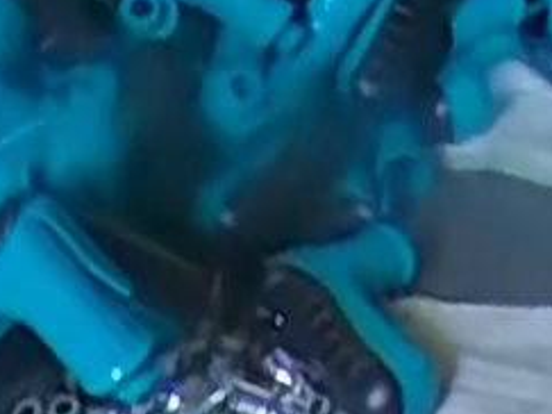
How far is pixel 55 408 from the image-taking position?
590 millimetres

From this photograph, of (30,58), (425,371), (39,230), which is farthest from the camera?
(30,58)

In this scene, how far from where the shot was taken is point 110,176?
62.6 centimetres

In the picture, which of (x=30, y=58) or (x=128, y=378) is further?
(x=30, y=58)

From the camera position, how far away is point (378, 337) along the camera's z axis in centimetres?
63.0

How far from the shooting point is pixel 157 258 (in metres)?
0.639

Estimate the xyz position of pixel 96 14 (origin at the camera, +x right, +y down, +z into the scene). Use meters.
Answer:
(-0.097, -0.104, 0.808)

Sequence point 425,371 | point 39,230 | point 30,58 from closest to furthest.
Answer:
point 39,230 → point 425,371 → point 30,58

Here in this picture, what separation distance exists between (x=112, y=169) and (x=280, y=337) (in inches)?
4.25

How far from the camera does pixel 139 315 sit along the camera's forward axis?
1.888ft

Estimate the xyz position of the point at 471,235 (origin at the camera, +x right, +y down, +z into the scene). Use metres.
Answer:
(0.102, 0.015, 0.761)

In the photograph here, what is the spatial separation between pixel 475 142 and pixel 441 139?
26mm

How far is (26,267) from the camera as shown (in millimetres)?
536

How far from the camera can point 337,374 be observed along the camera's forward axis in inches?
24.92

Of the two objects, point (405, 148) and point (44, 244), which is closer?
point (44, 244)

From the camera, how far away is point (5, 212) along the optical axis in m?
0.539

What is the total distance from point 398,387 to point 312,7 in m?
0.301

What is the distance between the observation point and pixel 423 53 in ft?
2.688

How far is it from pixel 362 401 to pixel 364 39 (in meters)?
0.260

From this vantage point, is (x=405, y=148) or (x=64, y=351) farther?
(x=405, y=148)

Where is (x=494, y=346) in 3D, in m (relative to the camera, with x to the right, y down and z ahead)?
(0.099, 0.063, 0.657)

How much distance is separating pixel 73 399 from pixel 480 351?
18.5cm

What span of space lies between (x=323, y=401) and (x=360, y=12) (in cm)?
26.7
